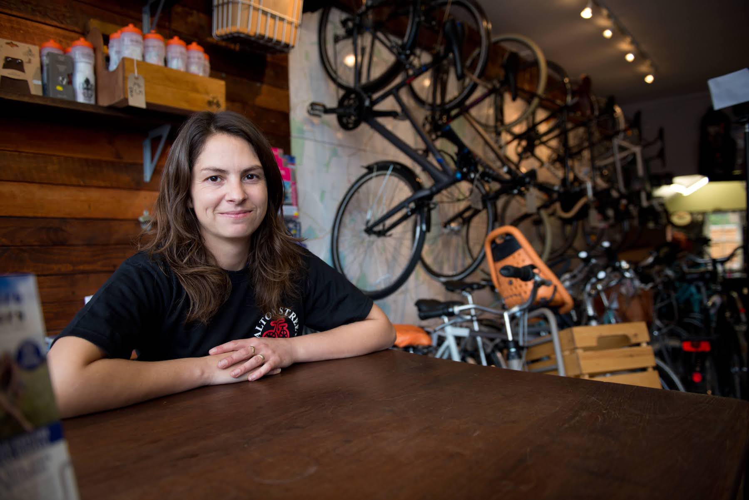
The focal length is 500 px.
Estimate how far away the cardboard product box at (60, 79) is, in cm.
165.6
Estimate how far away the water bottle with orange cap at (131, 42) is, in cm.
176.1
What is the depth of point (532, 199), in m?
3.730
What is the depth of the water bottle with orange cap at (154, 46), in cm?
184.0
